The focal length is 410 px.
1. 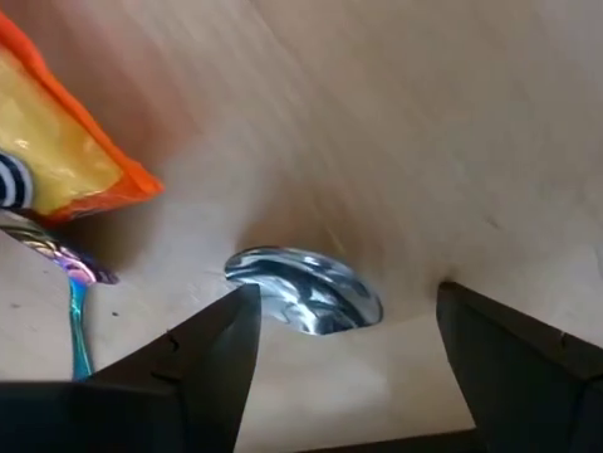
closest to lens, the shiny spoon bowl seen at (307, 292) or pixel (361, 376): the shiny spoon bowl seen at (307, 292)
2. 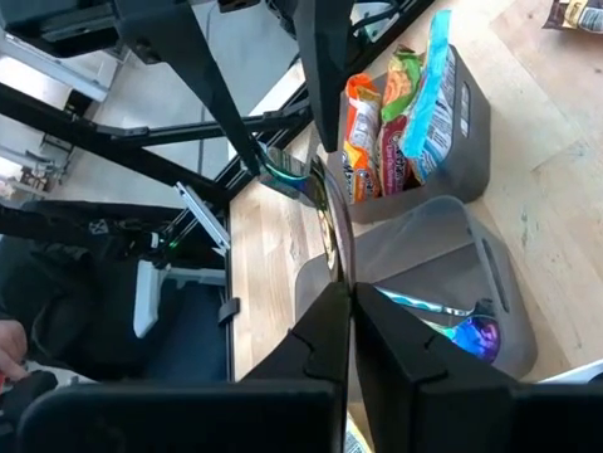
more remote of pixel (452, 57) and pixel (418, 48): pixel (418, 48)
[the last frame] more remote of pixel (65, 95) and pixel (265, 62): pixel (65, 95)
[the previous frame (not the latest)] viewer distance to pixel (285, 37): 3.0 inches
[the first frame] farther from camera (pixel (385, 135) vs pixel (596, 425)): pixel (385, 135)
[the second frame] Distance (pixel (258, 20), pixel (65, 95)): 108.0 inches
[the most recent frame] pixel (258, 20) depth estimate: 133.8 inches
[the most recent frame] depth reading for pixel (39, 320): 49.5 inches
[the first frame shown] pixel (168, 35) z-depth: 3.2 inches
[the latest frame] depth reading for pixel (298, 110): 25.9 inches
